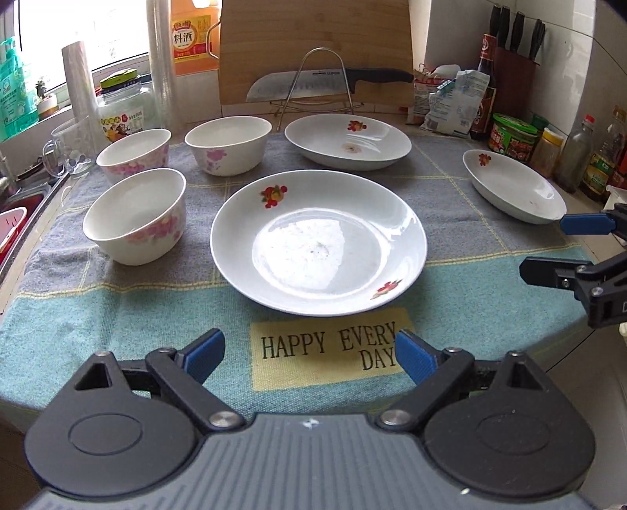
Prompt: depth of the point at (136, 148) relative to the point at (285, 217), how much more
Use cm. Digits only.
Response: 6.5

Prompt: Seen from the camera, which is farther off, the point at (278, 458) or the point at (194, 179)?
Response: point at (194, 179)

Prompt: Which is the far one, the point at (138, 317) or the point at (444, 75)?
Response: point at (444, 75)

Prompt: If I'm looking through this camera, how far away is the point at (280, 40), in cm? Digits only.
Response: 38.3

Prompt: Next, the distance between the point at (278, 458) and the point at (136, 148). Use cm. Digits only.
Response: 43.7

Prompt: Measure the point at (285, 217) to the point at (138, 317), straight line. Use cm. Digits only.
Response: 16.3

